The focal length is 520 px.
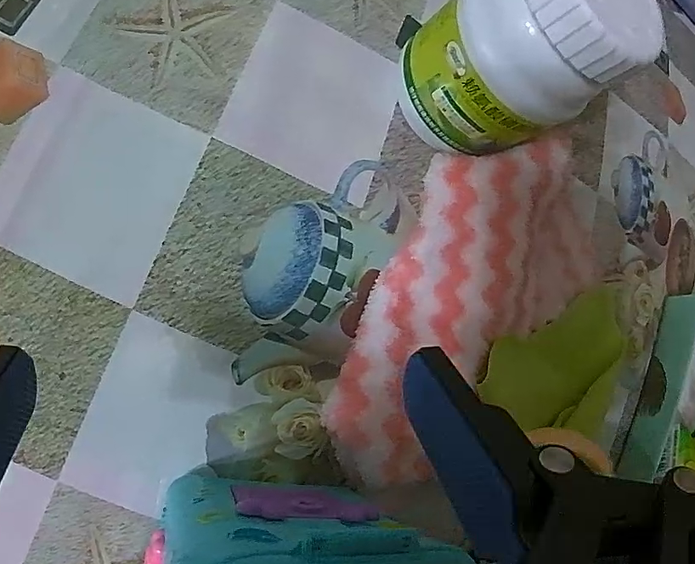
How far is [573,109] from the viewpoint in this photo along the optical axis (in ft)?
0.514

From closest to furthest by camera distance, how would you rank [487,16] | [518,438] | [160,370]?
[518,438] → [487,16] → [160,370]

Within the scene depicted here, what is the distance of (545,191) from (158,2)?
0.165 metres

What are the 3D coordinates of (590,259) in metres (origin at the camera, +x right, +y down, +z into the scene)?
(0.122, -0.007, 0.241)

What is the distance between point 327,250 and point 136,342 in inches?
2.96

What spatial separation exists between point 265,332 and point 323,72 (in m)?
0.102

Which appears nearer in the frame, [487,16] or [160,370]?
[487,16]

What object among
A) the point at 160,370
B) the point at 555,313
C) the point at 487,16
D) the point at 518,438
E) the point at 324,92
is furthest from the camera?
the point at 555,313

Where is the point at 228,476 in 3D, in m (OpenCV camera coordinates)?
(-0.039, 0.070, 0.174)

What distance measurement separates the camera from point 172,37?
0.555ft

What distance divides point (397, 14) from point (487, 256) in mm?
114

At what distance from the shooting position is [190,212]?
171mm

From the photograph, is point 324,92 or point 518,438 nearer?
point 518,438

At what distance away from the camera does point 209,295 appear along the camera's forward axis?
173 mm

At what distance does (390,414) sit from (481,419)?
82 mm

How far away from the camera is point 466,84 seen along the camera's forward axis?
6.41 inches

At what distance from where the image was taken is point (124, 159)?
0.529ft

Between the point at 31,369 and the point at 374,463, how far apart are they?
0.115m

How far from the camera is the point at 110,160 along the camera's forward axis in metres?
0.159

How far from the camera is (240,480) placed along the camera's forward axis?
167mm

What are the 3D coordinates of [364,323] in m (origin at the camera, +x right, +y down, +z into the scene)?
(0.006, 0.014, 0.183)

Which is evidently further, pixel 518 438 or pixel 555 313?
pixel 555 313

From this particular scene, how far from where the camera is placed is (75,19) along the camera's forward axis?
0.152 meters
